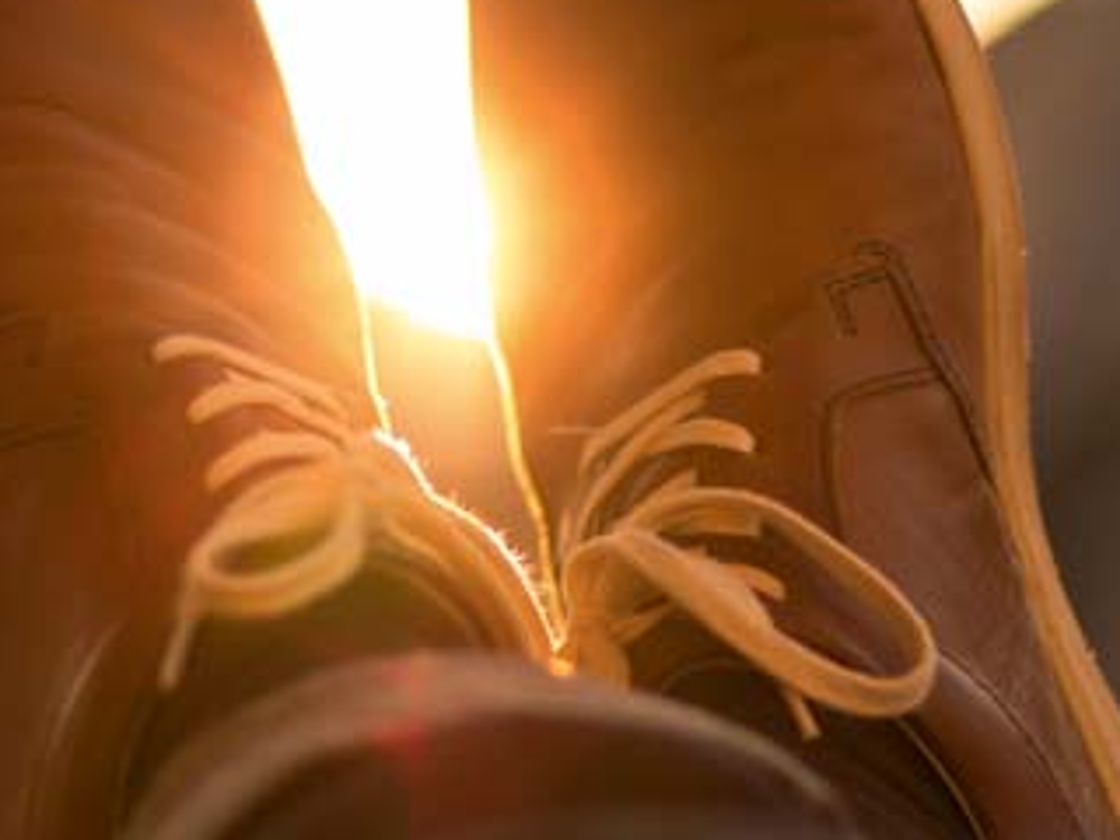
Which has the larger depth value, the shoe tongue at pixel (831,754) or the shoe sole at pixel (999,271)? That's the shoe sole.
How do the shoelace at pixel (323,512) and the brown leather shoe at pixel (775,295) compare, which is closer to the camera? The shoelace.
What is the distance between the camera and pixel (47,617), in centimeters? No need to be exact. About 59 centimeters.
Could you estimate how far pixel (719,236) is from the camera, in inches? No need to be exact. Roughly 27 inches from the viewpoint.
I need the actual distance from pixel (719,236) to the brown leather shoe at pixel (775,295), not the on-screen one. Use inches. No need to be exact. 1 inch
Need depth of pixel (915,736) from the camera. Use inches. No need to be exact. Approximately 22 inches.
